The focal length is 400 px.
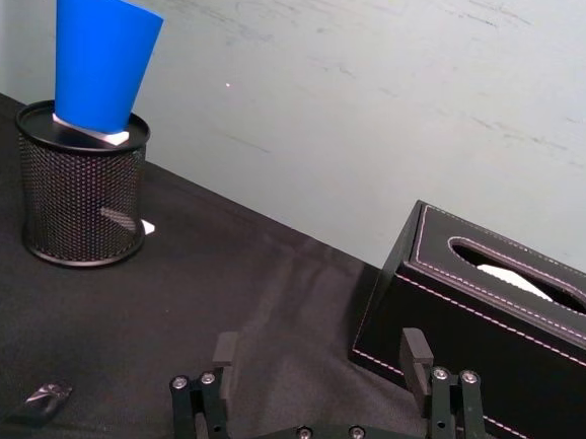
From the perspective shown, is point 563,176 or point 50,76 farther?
point 50,76

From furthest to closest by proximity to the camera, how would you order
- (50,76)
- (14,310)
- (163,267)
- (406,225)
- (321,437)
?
1. (50,76)
2. (406,225)
3. (163,267)
4. (14,310)
5. (321,437)

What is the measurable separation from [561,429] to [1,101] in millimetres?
644

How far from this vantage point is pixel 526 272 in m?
0.321

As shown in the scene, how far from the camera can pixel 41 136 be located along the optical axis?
9.55 inches

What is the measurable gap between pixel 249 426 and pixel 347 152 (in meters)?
0.534

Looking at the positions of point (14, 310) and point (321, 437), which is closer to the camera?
point (321, 437)

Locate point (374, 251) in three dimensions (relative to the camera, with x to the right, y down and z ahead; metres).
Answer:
(0.154, 0.061, 0.756)

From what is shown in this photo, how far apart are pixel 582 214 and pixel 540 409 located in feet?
1.560

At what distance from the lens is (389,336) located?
28.3 cm

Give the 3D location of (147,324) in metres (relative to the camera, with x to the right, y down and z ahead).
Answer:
(-0.098, 0.071, 0.268)

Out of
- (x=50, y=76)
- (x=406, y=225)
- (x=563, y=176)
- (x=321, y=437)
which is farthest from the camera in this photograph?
(x=50, y=76)

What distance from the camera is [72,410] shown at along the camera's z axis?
0.677 ft

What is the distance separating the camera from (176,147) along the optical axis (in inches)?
31.45

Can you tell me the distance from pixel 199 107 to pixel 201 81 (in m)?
0.049

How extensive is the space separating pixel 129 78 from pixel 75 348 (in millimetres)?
170

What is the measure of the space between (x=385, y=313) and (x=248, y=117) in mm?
534

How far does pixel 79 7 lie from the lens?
22.4 cm

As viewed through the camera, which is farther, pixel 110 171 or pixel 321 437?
pixel 110 171

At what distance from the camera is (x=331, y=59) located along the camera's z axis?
2.106 feet

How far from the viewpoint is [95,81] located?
0.242m

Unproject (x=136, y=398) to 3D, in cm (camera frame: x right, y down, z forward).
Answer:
(-8.8, 10.0, 22.2)

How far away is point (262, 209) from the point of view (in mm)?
795
